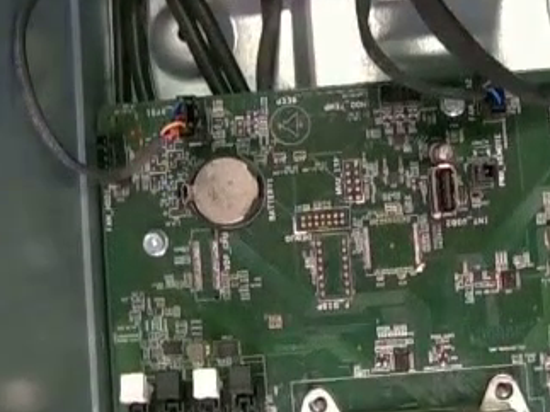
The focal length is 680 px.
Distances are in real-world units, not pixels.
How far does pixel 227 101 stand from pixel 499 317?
0.107m

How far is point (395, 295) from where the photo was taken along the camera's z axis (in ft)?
0.667

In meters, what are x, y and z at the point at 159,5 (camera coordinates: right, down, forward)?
(-0.038, -0.068, 0.234)

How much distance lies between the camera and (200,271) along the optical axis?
0.213 metres

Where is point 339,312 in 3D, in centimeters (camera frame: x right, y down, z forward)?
(2.0, 3.2, 20.6)

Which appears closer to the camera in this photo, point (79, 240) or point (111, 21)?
point (79, 240)

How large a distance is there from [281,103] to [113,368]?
0.315ft

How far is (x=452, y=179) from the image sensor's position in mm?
190

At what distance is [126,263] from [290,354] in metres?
0.058

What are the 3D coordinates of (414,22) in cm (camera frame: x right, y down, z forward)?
(4.6, -6.1, 21.8)

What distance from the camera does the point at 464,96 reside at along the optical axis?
20.0 centimetres

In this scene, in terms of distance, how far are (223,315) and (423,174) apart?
75mm

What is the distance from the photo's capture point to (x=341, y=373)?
0.205m

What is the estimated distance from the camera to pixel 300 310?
0.682 ft

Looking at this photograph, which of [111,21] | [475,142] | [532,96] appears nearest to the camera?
[532,96]

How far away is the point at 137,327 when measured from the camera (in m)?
0.215

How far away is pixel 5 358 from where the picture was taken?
6.57 inches

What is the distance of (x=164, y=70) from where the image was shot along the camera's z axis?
0.234m

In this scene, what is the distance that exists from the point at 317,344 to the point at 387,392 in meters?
0.025

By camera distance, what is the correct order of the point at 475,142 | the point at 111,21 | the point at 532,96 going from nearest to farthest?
the point at 532,96 → the point at 475,142 → the point at 111,21

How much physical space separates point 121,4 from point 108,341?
0.111 m

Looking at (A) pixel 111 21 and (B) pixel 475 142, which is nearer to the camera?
(B) pixel 475 142

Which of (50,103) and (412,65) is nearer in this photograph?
(50,103)
